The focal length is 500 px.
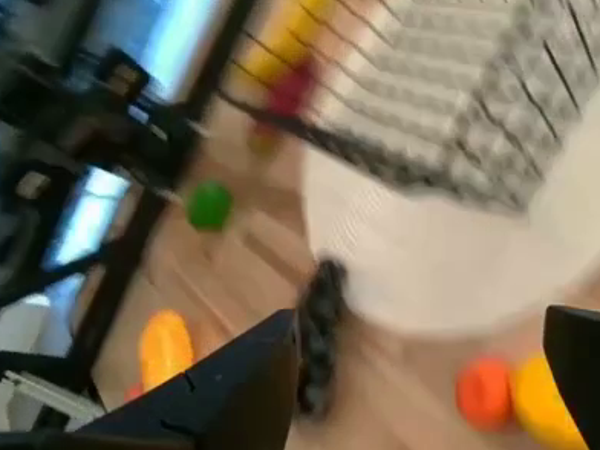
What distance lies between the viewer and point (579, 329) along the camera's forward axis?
0.277ft

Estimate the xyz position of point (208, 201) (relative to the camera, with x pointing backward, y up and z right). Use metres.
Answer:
(-0.621, 0.028, -0.106)

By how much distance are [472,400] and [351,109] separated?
1.071 ft

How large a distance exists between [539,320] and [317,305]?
18.2cm

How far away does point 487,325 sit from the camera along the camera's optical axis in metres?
0.34

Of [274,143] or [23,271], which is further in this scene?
[23,271]

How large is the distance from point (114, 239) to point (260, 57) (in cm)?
34.7

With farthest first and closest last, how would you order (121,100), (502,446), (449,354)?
(121,100), (449,354), (502,446)

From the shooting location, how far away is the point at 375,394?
39.1 centimetres

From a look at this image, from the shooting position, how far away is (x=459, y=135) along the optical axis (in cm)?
40.3

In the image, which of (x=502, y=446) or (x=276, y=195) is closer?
(x=502, y=446)

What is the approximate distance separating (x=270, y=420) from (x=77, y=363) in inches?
30.43

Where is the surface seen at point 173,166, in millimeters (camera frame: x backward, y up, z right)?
(-763, 85, -179)

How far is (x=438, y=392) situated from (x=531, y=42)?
0.29 metres

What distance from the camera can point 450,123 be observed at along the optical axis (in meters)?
0.42

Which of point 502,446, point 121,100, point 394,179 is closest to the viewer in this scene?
point 502,446

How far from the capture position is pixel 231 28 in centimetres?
77.4

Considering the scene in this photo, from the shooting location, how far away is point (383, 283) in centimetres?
41.8

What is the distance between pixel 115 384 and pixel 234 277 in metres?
0.28

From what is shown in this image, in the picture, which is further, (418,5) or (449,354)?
(418,5)

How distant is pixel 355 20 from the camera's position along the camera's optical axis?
0.56m

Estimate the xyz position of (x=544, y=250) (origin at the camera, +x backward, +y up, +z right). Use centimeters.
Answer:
(-32.1, -1.7, 16.8)

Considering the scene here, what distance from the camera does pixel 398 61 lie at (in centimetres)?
48.7
